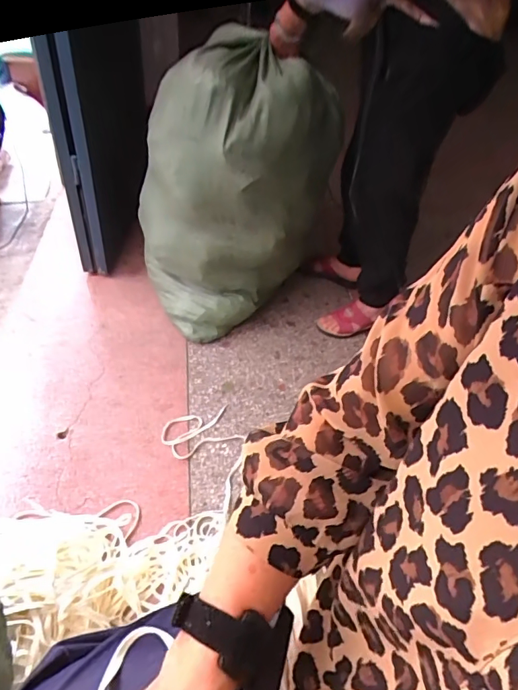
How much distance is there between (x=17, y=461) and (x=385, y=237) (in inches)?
42.18

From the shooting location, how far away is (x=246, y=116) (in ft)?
3.206

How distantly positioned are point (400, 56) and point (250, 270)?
58.7 cm

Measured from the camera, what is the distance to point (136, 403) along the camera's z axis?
1.156 meters

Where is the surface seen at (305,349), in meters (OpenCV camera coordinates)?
(0.137, 0.013, 1.364)

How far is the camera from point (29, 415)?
43.51 inches

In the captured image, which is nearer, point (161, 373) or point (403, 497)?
point (403, 497)

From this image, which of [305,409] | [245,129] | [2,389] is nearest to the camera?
[305,409]

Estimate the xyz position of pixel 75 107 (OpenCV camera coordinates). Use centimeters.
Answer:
(-44.4, -57.3, 110.7)

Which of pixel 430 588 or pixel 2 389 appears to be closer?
pixel 430 588

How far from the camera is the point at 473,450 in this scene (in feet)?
0.702

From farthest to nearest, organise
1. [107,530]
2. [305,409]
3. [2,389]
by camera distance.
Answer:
[2,389], [107,530], [305,409]

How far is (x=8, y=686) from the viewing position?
630 mm

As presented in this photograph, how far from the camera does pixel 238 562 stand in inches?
11.56

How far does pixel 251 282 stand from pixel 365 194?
1.231ft

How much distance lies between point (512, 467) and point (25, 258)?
5.803ft

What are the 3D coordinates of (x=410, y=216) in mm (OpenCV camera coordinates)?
(420, -356, 1276)

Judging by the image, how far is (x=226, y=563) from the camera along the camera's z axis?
0.976 feet

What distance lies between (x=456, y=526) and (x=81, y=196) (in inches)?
56.28

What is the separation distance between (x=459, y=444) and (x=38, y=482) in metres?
0.968

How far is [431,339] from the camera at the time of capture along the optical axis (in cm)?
25.7

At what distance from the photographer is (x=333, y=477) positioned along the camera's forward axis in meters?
0.305

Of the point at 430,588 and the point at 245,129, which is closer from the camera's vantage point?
the point at 430,588
